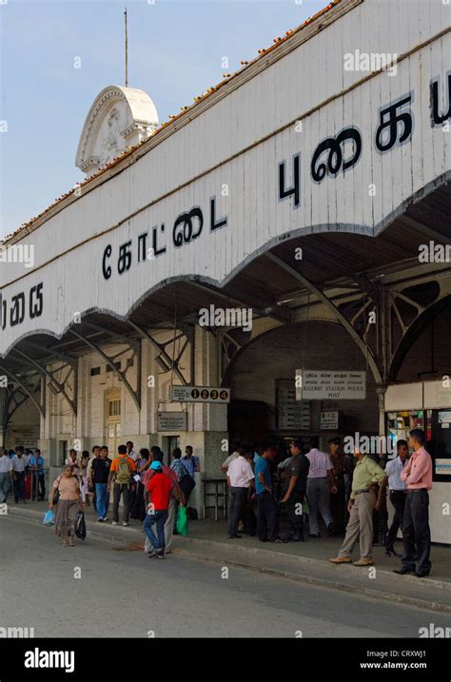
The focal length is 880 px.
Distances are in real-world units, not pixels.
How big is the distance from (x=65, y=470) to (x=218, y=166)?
6.09 metres

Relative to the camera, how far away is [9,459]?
89.2 ft

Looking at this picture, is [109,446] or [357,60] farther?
[109,446]

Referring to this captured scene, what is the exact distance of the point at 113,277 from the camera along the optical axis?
19.2m

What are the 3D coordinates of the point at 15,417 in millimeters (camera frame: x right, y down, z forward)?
(-9042, 3280, 37812)

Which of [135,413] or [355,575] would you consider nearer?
[355,575]

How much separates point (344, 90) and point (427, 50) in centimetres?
165

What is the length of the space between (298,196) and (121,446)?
8.31 m

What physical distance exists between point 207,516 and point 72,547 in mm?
5435

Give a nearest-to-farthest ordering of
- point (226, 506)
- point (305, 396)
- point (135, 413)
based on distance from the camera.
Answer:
point (305, 396) → point (226, 506) → point (135, 413)

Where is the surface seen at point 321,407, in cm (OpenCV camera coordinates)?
(257, 179, 2356)

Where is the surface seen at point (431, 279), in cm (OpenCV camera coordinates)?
(341, -102, 1452)

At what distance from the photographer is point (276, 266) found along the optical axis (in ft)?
49.2

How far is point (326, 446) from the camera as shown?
23547mm

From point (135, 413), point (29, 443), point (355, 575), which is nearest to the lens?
point (355, 575)

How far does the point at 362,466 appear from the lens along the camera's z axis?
40.9 feet

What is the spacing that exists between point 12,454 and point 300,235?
21.2 m

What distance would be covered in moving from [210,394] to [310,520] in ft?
14.7

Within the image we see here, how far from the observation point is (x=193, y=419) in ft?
68.8

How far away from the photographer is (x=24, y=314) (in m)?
25.7

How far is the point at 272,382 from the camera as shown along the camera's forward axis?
2250 centimetres

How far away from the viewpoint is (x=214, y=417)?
2070cm

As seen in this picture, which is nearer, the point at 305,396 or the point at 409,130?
the point at 409,130
